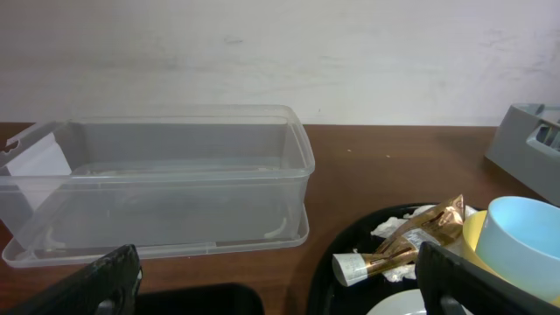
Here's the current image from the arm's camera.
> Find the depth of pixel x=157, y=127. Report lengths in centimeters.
roughly 42.6 cm
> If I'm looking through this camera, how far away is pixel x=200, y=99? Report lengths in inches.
roughly 23.4 in
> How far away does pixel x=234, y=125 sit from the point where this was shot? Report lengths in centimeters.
roughly 43.5 cm
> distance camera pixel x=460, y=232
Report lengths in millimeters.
roughly 289 mm
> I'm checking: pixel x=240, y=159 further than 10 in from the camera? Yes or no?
yes
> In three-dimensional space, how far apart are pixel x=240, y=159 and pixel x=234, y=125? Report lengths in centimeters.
roughly 6.0 cm
